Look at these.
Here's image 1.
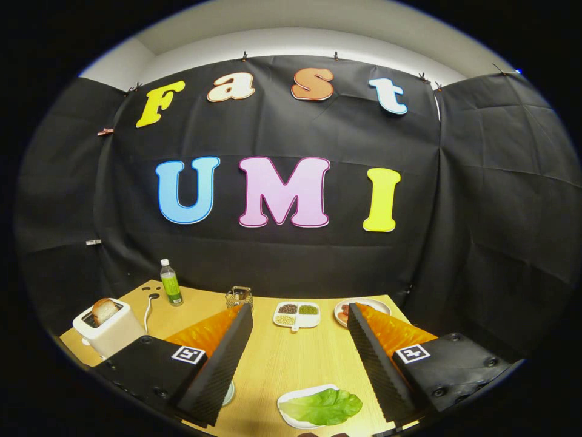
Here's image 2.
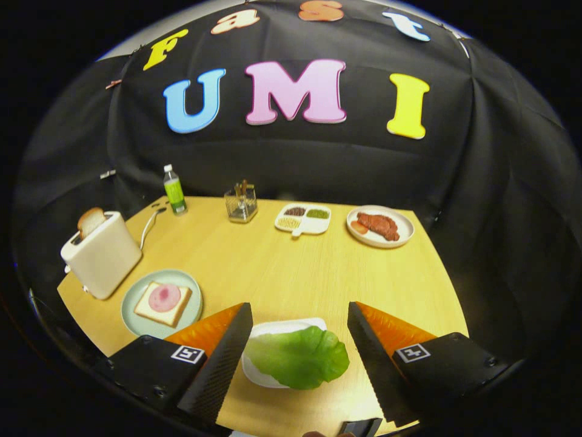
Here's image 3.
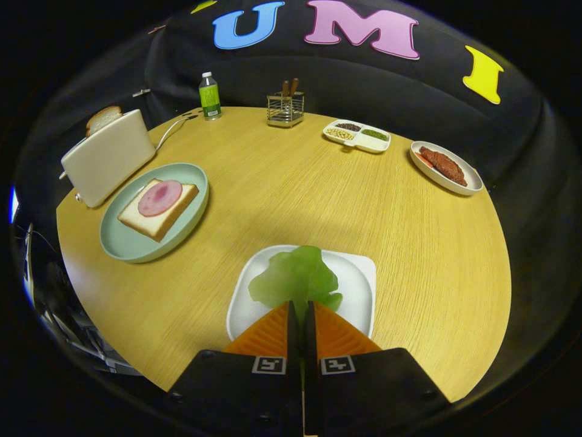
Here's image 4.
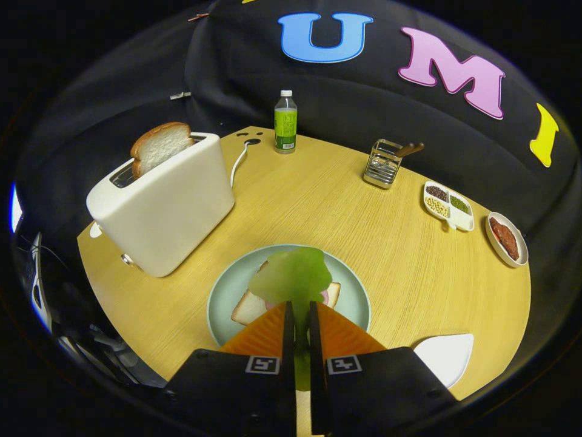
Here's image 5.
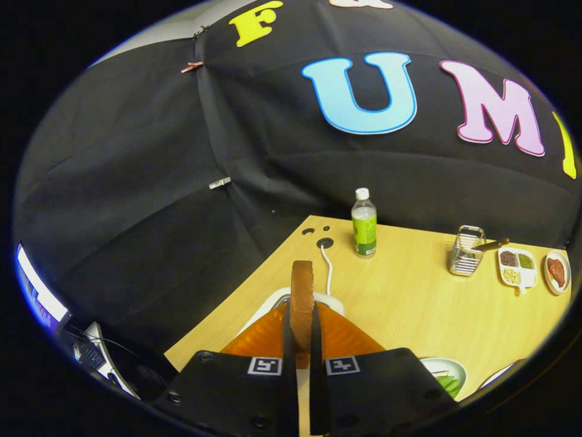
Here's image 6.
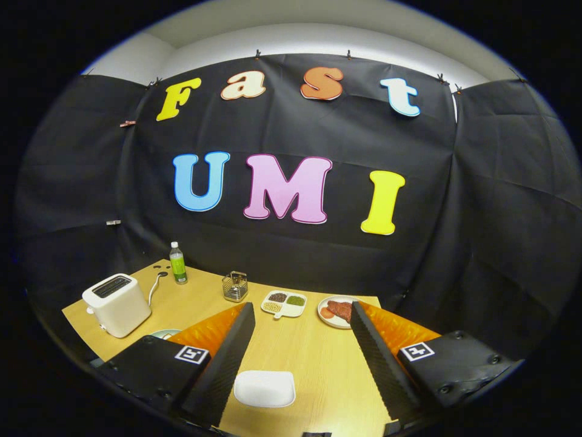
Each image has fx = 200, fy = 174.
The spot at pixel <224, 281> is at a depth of 0.69 meters.
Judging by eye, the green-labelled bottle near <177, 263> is 0.73 meters from the camera.
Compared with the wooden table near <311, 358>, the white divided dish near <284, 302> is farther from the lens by 0.27 meters.
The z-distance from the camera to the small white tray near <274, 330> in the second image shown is 0.26 meters.
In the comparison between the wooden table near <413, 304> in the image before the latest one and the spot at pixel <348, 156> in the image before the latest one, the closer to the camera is the wooden table near <413, 304> in the image before the latest one.
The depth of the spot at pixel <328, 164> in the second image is 0.70 meters.
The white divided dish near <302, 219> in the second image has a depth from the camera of 0.57 meters.
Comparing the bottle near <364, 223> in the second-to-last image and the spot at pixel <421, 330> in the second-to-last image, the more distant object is the bottle near <364, 223> in the second-to-last image.
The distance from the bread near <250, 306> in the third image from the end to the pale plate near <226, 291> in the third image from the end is 0.04 meters.
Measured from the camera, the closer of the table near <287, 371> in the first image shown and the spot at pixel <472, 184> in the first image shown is the table near <287, 371> in the first image shown.
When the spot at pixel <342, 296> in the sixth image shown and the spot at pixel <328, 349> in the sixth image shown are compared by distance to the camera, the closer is the spot at pixel <328, 349> in the sixth image shown.
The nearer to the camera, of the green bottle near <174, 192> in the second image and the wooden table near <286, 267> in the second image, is the wooden table.
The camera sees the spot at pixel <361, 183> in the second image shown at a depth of 0.72 meters.
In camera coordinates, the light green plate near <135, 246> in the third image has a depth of 0.21 meters.
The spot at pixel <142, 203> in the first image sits 0.77 meters from the camera.
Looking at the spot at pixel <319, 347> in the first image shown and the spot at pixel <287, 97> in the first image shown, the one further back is the spot at pixel <287, 97> in the first image shown.
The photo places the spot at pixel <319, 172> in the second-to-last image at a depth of 0.69 meters.
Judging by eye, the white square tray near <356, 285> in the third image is 0.19 meters from the camera.
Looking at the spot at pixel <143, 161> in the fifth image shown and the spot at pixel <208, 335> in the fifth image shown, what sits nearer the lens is the spot at pixel <208, 335> in the fifth image shown.
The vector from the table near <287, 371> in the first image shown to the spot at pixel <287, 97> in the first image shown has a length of 1.09 meters.
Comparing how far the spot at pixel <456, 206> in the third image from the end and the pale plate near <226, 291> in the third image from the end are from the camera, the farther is the spot at pixel <456, 206> in the third image from the end.
